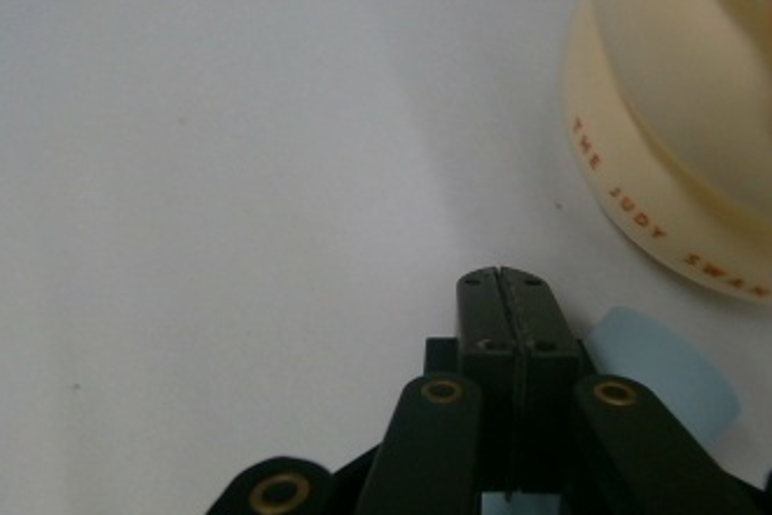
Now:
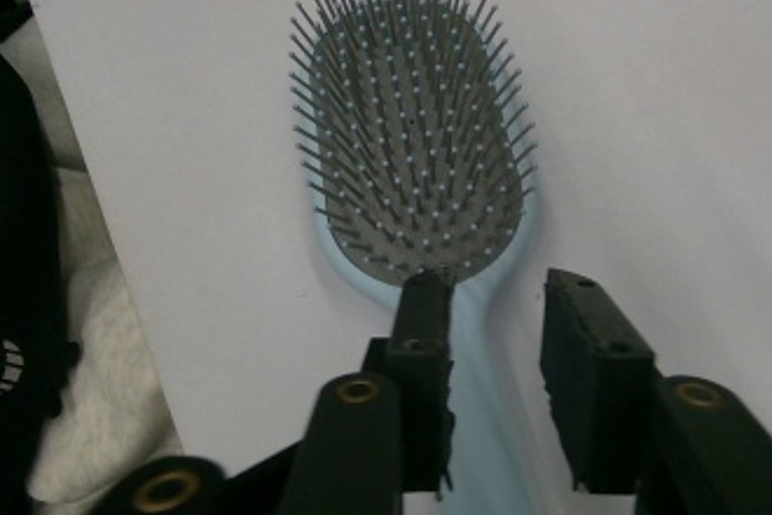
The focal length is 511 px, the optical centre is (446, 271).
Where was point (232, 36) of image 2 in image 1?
out of view
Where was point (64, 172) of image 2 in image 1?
out of view
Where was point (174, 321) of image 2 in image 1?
out of view
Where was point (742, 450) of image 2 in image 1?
on the gripper
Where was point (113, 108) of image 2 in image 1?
out of view
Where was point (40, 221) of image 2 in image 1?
out of view
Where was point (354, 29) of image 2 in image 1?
out of view
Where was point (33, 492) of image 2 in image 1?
out of view
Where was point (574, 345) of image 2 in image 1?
on the gripper
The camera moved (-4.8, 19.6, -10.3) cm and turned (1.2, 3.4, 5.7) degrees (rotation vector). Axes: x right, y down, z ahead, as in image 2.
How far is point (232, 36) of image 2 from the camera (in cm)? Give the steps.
Same point in image 1: out of view, so can't triangulate
Depth by eye ≈ 20.0 cm
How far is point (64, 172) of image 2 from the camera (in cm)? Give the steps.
Same point in image 1: out of view, so can't triangulate
Depth by eye ≈ 26.7 cm
